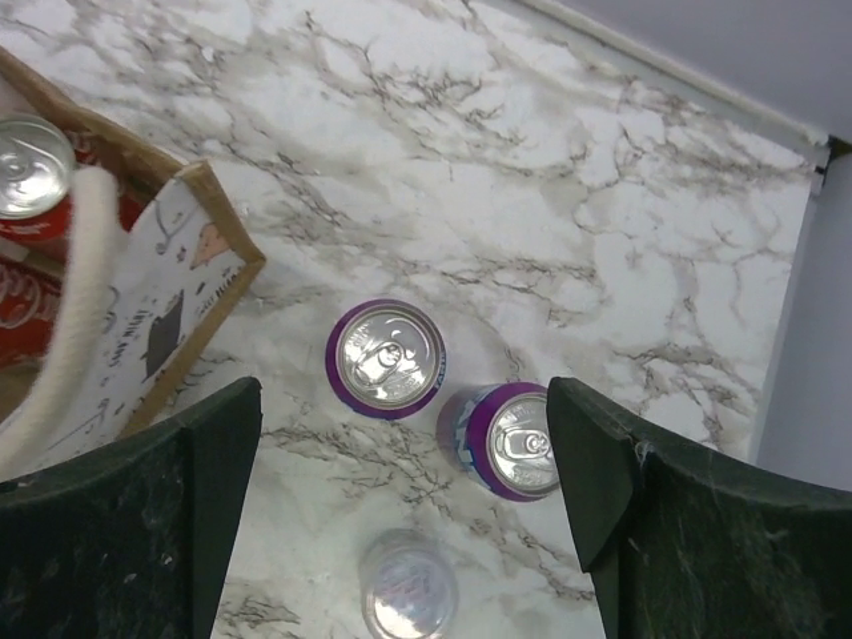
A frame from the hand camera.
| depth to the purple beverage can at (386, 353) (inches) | 10.6 |
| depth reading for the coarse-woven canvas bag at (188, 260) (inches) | 10.9 |
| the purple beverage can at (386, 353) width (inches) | 2.4 |
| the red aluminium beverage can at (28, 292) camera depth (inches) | 11.1 |
